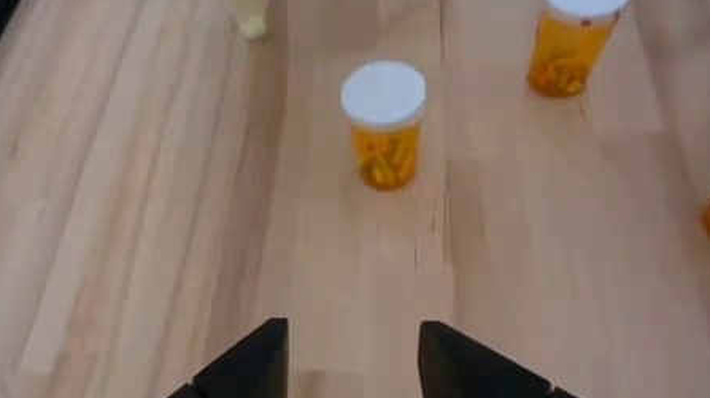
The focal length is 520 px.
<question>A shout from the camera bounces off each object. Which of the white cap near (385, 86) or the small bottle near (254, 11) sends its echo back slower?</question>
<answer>the small bottle</answer>
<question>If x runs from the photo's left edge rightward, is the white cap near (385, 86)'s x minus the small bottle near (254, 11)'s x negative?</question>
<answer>no</answer>
